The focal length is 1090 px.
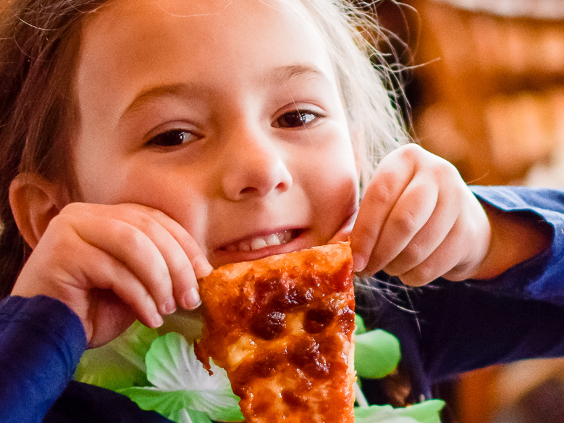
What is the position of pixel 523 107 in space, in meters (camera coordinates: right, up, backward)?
(0.59, 0.25, -2.61)

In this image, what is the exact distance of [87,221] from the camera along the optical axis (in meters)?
0.64

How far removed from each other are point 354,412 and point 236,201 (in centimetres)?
17

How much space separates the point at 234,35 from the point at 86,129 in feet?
0.40

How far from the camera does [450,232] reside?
26.6 inches

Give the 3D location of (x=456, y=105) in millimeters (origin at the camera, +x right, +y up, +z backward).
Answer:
(382, 234, -2359)

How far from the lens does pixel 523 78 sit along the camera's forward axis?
255cm

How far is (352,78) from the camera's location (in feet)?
2.74

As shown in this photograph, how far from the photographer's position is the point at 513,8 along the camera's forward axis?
7.38 ft

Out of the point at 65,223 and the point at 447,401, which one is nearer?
the point at 65,223

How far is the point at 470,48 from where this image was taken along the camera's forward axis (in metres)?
2.36

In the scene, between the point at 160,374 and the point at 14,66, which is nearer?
the point at 160,374

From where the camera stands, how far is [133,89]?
2.29 ft

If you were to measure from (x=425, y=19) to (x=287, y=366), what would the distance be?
1859mm

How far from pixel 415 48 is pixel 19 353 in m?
2.51

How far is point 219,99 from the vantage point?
2.25 ft

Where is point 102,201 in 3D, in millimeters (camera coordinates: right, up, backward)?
(-115, 6, -725)

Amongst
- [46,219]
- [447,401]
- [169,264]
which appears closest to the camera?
[169,264]

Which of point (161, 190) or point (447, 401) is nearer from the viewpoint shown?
point (161, 190)

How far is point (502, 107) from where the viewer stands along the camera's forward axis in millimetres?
2552

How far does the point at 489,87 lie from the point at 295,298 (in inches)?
76.1

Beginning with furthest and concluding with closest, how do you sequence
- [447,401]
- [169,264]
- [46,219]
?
[447,401] → [46,219] → [169,264]

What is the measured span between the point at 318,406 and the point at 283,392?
0.07ft
